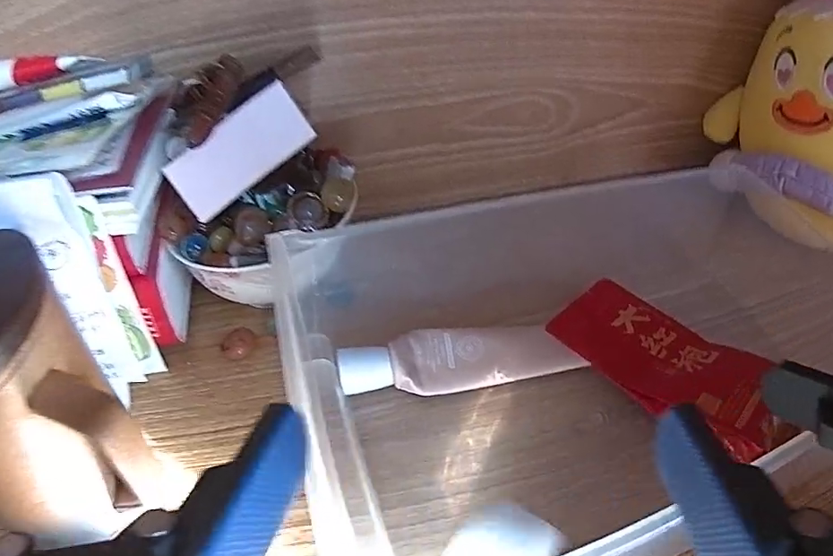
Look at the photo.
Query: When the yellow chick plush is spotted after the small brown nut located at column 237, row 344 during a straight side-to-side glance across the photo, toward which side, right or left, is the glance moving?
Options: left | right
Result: right
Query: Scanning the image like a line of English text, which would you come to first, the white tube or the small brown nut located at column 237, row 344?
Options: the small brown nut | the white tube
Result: the small brown nut
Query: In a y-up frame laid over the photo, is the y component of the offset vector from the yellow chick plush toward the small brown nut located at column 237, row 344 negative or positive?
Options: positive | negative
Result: negative
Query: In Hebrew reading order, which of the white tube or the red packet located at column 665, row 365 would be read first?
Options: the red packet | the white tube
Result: the red packet
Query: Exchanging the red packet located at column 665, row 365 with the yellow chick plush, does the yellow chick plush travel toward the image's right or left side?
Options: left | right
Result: left
